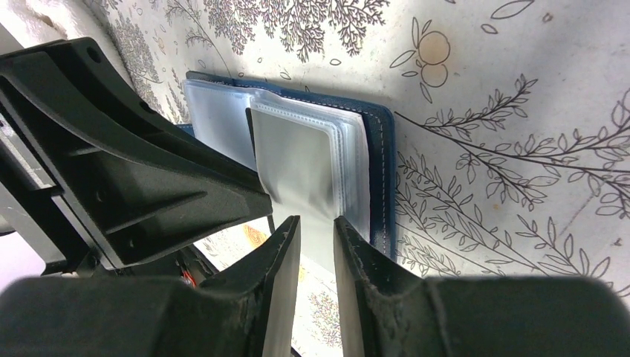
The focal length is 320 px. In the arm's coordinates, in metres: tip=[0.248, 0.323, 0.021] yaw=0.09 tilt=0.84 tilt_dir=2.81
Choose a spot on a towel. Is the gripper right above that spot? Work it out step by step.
Towel: pixel (40, 21)
Where the gripper would land: (325, 216)
Gap right in the image ≈ -0.302 m
Gap up in the image ≈ 0.066 m
Image right, in the arm's axes = (cos(yaw), sin(yaw)) = (cos(0.09), sin(0.09)) = (0.996, 0.090)
Image up, in the arm's axes = (-sin(yaw), cos(yaw)) = (-0.090, 0.996)
Move = gap right * image right + gap up * image up = -0.302 * (0.996, 0.090) + 0.066 * (-0.090, 0.996) = (-0.307, 0.039) m
Target = tip + move = (0.248, 0.323) + (-0.307, 0.039) = (-0.059, 0.362) m
Length of the move = sqrt((-0.307)^2 + 0.039^2) = 0.309 m
Lined up (within 0.02 m)? 0.309 >= 0.02, so no
